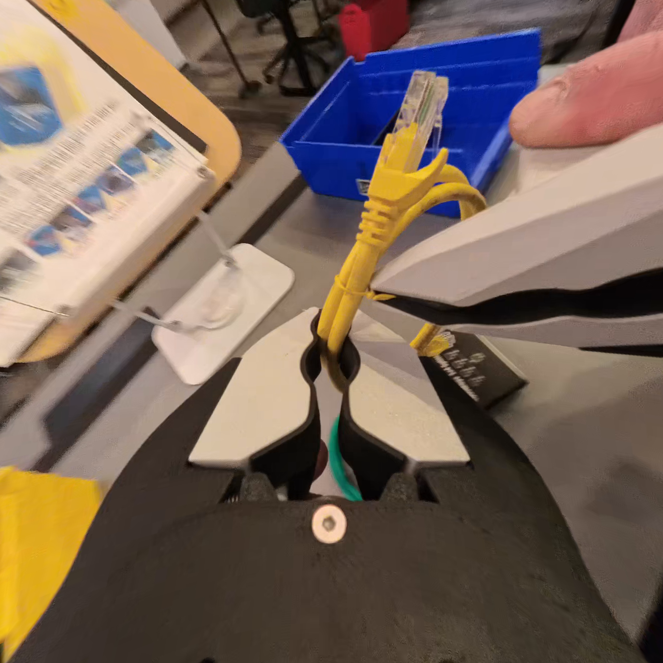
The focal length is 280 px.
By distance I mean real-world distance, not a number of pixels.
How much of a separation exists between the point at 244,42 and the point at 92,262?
4.64 meters

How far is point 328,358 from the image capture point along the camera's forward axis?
0.353 ft

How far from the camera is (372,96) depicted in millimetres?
491

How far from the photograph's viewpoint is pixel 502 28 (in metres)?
1.73

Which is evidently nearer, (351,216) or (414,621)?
(414,621)

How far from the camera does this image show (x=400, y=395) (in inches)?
3.11

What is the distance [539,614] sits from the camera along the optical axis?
4.0 centimetres

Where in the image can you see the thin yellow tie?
(358, 290)

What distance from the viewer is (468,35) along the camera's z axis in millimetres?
1824

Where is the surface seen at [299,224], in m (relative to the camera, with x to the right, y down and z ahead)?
(-0.055, -0.184, 0.479)

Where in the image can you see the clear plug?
[420, 104]

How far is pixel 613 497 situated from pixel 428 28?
9.832ft

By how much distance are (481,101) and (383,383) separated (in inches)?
20.58

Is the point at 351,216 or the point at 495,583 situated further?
the point at 351,216

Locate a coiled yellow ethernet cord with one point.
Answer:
(373, 229)

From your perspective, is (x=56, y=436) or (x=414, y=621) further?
(x=56, y=436)

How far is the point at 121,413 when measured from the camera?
0.42 m

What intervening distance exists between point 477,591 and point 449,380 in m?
0.05

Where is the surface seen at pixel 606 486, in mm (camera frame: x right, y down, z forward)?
(219, 123, 221)

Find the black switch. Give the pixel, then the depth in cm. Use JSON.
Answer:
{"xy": [473, 373], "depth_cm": 26.2}

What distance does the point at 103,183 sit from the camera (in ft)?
0.92

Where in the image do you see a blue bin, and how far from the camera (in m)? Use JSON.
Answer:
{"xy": [330, 157], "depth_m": 0.397}
